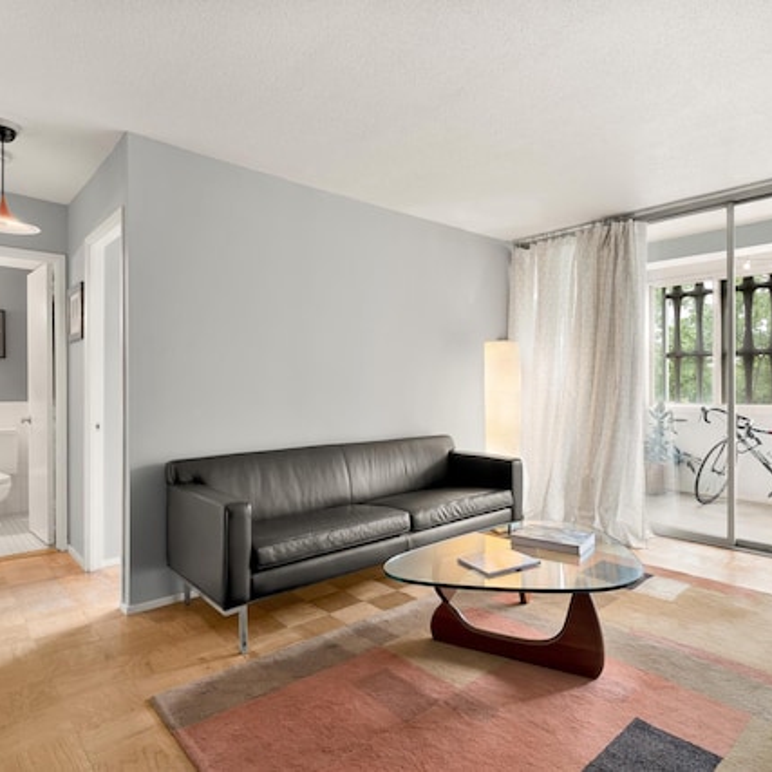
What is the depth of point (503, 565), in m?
2.539
